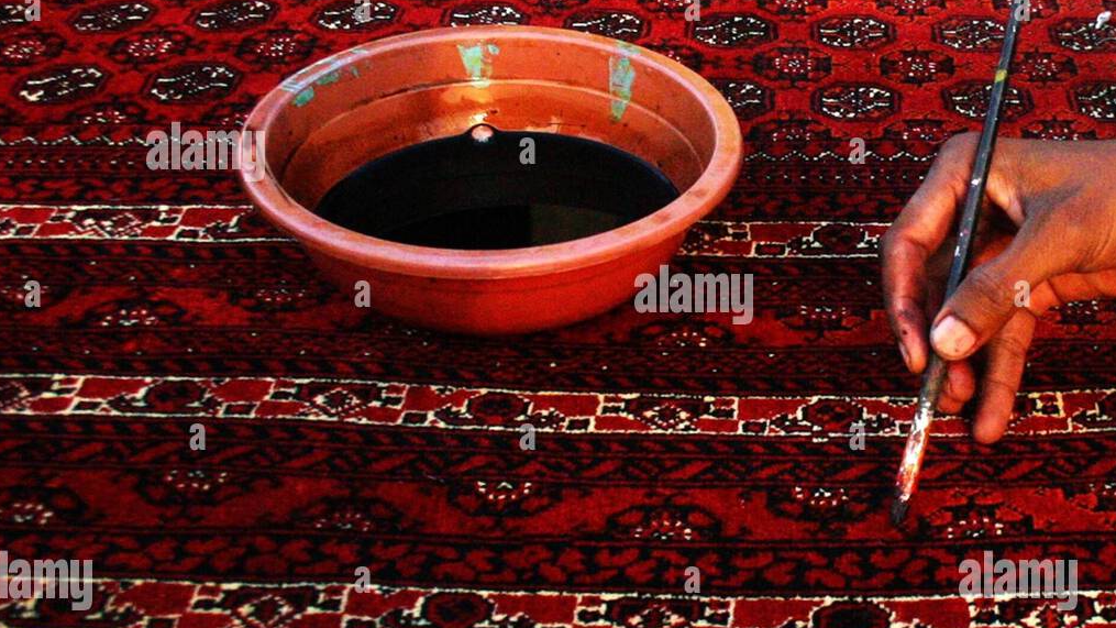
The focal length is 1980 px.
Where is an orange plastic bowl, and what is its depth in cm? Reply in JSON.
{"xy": [501, 98], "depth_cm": 101.2}
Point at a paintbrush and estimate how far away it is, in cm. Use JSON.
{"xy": [979, 183], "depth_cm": 77.1}
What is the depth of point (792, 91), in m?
1.122
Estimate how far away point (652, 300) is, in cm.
93.1
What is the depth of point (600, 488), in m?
0.839
